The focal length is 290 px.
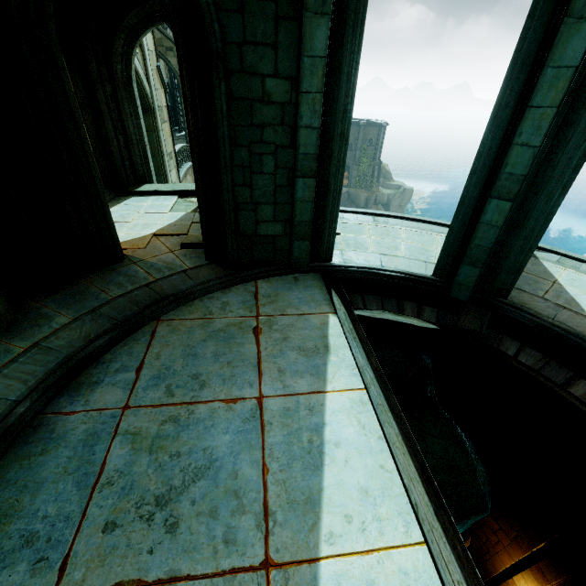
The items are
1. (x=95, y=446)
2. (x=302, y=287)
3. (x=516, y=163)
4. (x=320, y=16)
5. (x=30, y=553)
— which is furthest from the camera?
(x=302, y=287)

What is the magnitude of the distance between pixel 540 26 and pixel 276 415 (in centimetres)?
605

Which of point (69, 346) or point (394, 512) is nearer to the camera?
point (394, 512)

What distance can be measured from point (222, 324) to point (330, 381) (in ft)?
6.52

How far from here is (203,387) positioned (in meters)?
3.79

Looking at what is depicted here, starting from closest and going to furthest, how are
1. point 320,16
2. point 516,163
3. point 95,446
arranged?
point 95,446 → point 320,16 → point 516,163

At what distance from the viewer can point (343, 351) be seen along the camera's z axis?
4445 millimetres

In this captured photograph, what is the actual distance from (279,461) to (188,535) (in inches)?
39.3

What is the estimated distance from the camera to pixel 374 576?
238 cm

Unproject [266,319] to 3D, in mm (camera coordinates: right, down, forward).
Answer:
(-443, 443, 4977)

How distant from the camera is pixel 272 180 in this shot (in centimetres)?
520

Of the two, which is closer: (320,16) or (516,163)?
(320,16)

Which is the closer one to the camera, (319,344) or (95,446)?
(95,446)

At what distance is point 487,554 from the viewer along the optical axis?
35.8 ft

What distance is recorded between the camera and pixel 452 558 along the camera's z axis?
263 cm

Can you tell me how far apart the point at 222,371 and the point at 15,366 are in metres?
2.69

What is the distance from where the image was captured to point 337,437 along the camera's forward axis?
333 cm

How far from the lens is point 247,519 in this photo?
265 cm

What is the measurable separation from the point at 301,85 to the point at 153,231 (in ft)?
16.6

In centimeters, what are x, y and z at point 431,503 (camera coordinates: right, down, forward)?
(141, 214, 298)

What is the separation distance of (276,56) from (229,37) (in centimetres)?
68

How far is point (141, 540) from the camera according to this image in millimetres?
2498

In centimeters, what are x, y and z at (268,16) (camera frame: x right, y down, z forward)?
(-33, -375, 397)
